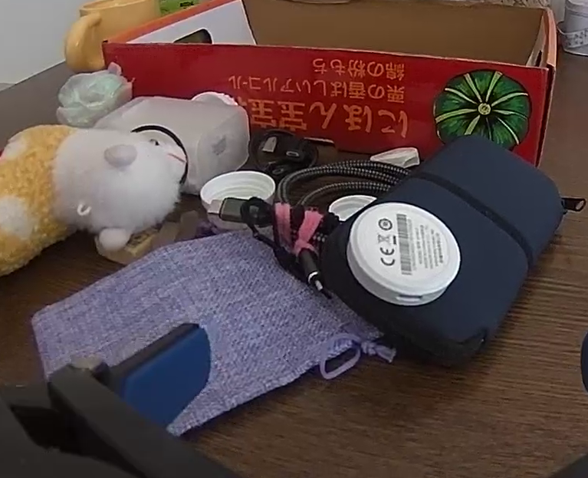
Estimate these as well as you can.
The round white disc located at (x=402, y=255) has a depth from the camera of 20 centimeters.
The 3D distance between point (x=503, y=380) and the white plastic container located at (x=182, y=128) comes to 22 centimeters.
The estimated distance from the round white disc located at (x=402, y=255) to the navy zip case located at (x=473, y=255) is 4 centimeters.
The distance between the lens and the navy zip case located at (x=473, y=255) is 21 centimeters.
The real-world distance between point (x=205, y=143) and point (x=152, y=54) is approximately 11 centimeters.
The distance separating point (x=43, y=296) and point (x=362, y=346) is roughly 16 centimeters.
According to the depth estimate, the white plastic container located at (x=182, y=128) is 33 centimeters from the camera.
